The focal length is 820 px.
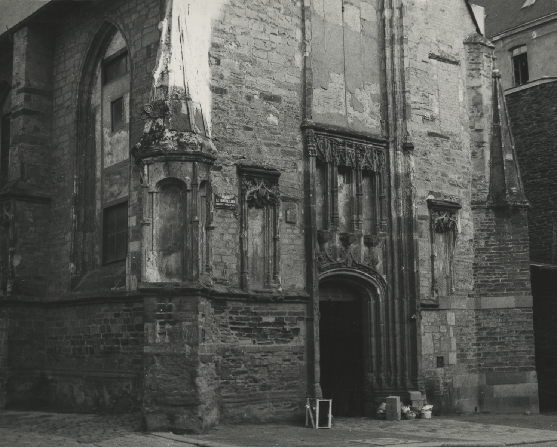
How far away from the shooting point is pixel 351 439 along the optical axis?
12437 mm

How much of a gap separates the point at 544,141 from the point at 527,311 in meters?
6.92

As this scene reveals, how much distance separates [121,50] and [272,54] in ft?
10.4

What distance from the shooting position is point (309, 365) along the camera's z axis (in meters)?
15.1

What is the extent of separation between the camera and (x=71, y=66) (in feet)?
57.8

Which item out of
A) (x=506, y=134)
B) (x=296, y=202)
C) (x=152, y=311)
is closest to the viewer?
(x=152, y=311)

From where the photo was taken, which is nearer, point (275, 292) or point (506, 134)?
point (275, 292)

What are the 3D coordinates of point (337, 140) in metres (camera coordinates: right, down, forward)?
(1.18, -1.66, 16.34)

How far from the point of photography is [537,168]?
23.1 meters

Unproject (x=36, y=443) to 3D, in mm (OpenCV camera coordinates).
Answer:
(-3503, 3189, 11912)

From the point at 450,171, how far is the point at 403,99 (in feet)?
6.64

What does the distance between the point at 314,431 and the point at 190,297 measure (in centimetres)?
309

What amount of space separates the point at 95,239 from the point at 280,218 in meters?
4.05

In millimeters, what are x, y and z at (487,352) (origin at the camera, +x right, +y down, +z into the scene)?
(4540, 2802, 17876)

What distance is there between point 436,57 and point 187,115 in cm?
704

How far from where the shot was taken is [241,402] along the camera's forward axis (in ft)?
46.2

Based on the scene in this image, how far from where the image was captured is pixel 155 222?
43.5ft

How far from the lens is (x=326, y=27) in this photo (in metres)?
16.7

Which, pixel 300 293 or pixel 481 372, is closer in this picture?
pixel 300 293

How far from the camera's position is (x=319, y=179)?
634 inches

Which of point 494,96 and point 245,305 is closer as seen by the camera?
point 245,305

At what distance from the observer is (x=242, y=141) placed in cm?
1489

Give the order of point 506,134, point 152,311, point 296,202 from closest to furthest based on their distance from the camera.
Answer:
point 152,311 → point 296,202 → point 506,134
